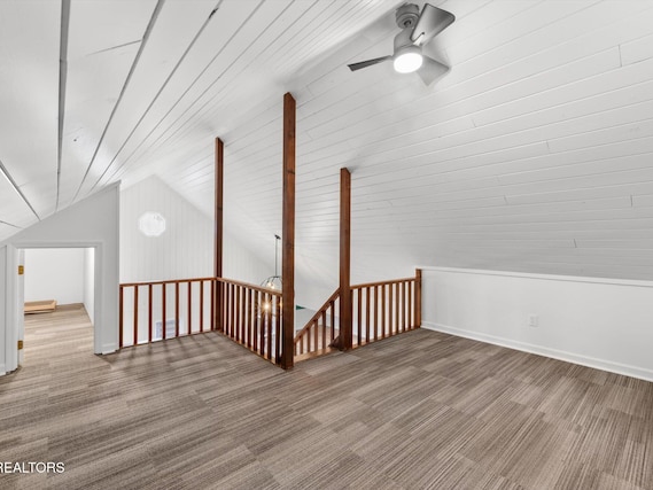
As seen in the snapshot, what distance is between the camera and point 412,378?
9.92ft

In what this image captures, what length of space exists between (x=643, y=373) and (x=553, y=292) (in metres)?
1.00

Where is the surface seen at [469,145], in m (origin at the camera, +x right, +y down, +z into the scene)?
(1.19, -0.83, 2.70)

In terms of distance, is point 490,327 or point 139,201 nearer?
point 490,327

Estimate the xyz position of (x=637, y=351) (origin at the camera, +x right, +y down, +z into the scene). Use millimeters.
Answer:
(2989, 1024, 3117)

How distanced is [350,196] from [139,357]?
2951 mm

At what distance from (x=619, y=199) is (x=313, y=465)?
2.91m

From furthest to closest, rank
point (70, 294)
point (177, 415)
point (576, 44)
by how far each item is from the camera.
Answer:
point (70, 294), point (177, 415), point (576, 44)

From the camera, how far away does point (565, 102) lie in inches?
84.5

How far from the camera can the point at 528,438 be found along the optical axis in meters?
2.16

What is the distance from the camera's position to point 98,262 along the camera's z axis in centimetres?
362

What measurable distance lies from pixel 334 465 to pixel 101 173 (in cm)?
214

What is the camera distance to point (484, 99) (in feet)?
7.68

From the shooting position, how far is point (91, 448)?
6.69 feet

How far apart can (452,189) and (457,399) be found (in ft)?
6.20

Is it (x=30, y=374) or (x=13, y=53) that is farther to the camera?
(x=30, y=374)

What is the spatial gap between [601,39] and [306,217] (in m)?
3.78

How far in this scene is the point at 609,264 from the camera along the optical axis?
3118mm

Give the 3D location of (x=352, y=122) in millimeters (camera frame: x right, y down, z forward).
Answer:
(249, -1156, 3063)

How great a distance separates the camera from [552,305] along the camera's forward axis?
3.62 m

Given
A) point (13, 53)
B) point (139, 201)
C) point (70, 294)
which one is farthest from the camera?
point (70, 294)

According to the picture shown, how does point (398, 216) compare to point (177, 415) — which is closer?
point (177, 415)

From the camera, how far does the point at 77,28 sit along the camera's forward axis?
313 millimetres
